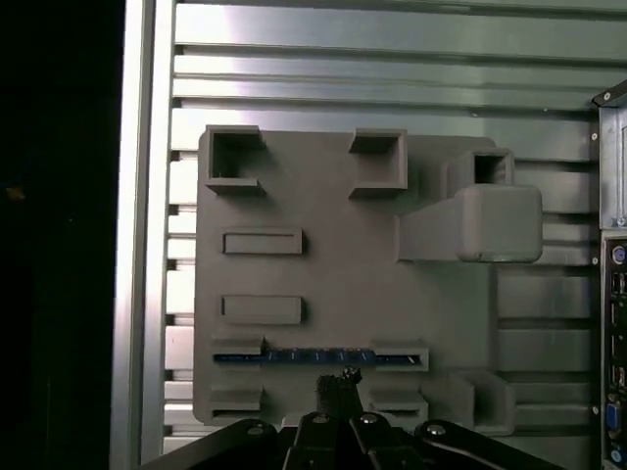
[INFO] distance between the grey tray @ (343, 284) and point (205, 178) (m): 0.118
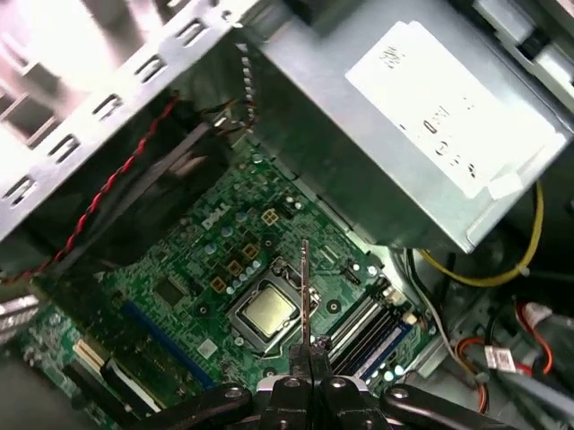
[INFO] distance between the socket @ (267, 311) and the power supply @ (404, 116) (m): 0.186
